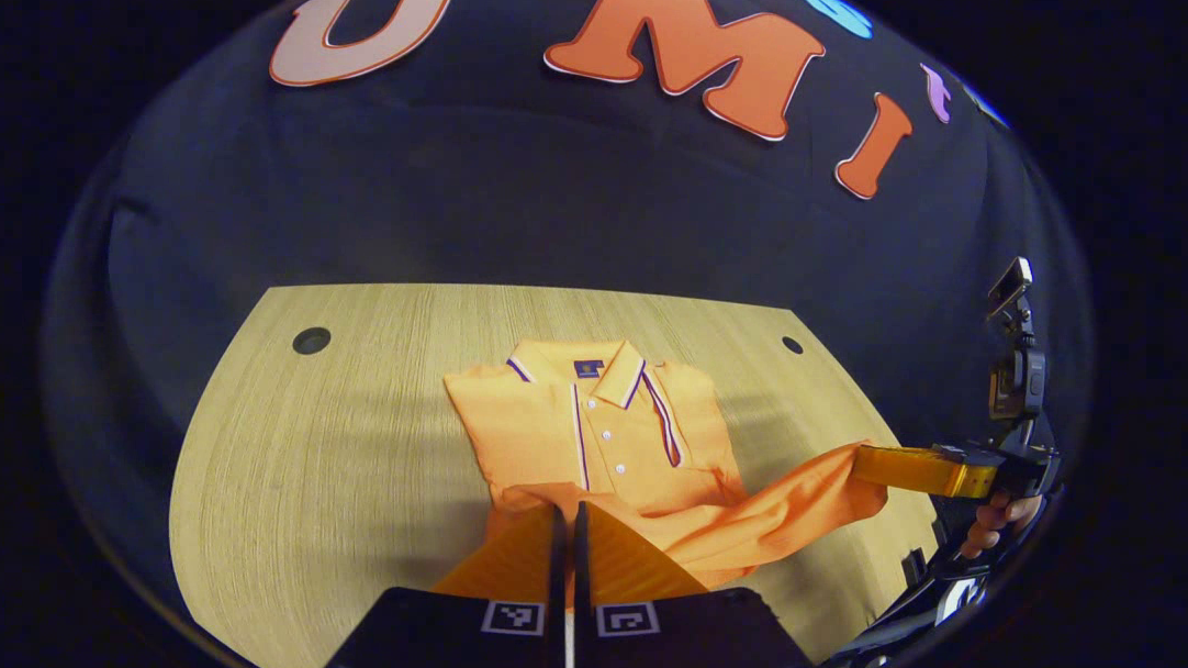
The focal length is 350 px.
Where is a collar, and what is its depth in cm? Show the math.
Pixel: (539, 359)
Edge pixels: (518, 344), (640, 378)
Apparent size = sqrt((640 - 518)**2 + (378 - 344)**2) = 127 px
Actual size ~ 15.9 cm
Depth = focal length * actual size / apparent size = 350 * 15.9 / 127 = 43.8 cm
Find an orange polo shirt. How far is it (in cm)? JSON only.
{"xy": [593, 422], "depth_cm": 36.7}
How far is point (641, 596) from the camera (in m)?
0.07
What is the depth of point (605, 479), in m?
0.32
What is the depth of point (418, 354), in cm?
40.6
